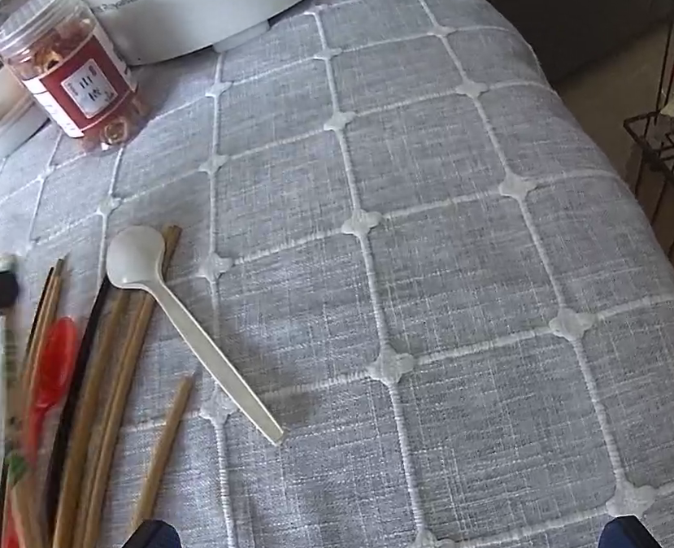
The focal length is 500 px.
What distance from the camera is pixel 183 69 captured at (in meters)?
0.332

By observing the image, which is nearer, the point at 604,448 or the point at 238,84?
the point at 604,448

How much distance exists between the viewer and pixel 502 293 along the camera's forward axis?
18.7 centimetres

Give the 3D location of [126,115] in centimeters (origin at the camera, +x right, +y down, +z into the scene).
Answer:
(-13.9, -11.0, 30.1)

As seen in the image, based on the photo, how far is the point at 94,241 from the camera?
26.9cm

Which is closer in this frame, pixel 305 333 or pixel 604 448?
pixel 604 448

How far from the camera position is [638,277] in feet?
0.574

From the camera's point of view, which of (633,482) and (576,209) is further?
(576,209)

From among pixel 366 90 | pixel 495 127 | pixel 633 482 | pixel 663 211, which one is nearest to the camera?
pixel 633 482

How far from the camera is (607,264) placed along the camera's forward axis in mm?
181

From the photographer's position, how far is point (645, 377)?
15.4cm

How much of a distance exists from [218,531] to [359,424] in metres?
0.069

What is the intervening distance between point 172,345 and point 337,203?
0.323ft

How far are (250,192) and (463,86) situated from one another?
0.405ft

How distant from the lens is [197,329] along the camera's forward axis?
0.216 m

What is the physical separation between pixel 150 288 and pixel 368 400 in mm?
122

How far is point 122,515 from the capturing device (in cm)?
18.2

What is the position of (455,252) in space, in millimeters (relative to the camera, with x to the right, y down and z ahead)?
(48, -10, 202)

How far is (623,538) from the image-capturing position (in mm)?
79

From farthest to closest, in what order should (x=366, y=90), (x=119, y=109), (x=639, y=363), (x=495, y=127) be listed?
(x=119, y=109) > (x=366, y=90) > (x=495, y=127) > (x=639, y=363)

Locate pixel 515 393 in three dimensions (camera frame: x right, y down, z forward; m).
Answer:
(0.063, 0.041, 0.166)

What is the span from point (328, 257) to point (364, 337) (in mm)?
42

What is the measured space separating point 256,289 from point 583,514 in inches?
6.28
